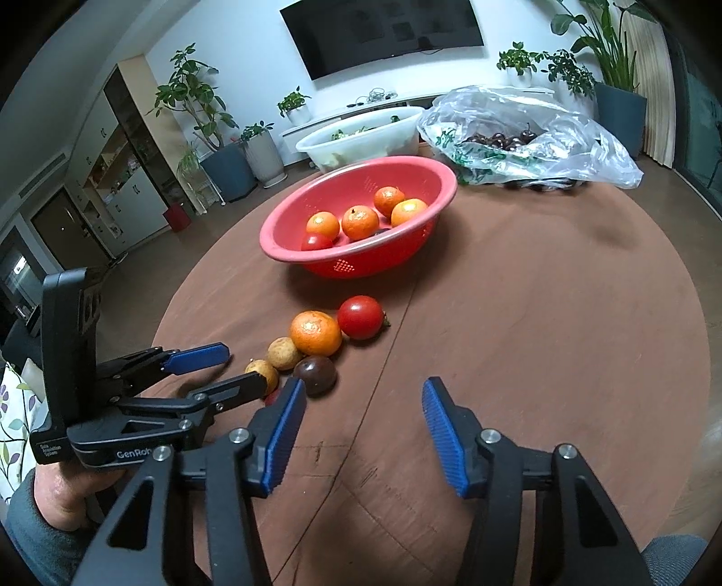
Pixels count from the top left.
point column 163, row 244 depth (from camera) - 249.0 centimetres
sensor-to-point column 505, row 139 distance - 29.2 centimetres
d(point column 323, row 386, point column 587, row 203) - 34.3 centimetres
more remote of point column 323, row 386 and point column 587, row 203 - point column 587, row 203
